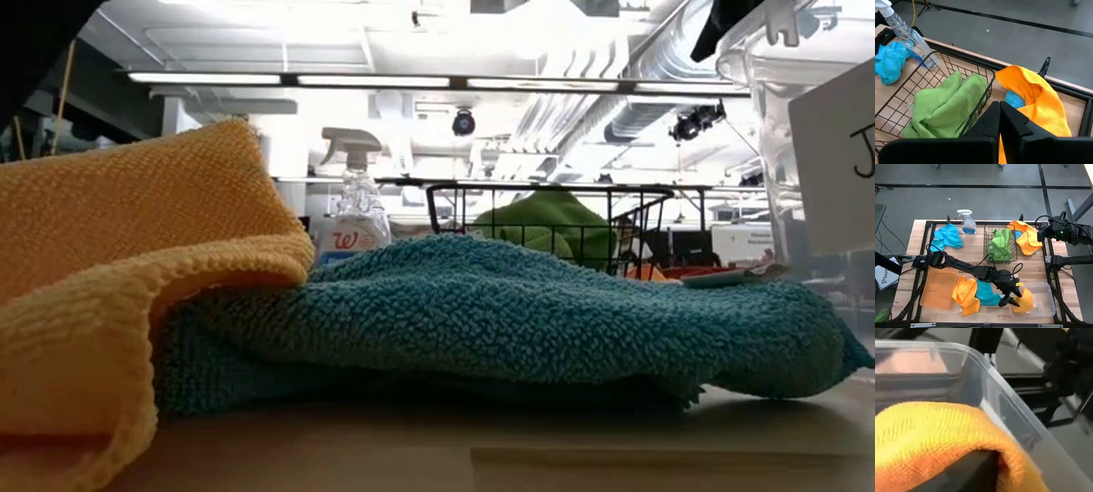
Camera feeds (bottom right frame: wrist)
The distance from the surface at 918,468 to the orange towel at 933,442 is 0.4 inches.
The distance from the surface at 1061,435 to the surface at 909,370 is 62.7 inches.
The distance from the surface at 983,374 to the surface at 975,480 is 8.3 inches.
